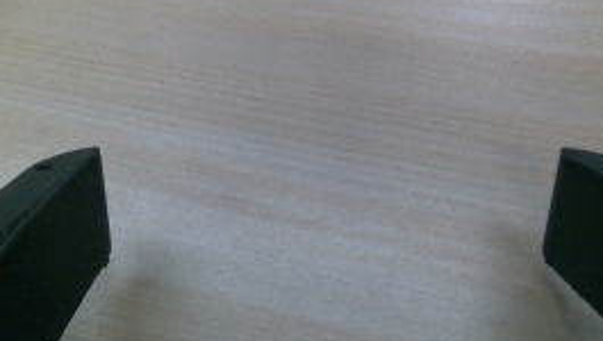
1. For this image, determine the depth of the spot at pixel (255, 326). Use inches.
4.0 inches or so.
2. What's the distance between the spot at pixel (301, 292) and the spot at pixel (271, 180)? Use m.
Close to 0.027 metres.
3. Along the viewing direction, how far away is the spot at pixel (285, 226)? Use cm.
11.1 centimetres.
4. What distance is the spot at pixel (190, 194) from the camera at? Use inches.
4.5 inches, roughly.
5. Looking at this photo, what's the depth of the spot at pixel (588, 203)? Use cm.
I'd say 8.0 centimetres.
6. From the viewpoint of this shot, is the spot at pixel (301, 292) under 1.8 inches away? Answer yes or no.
no
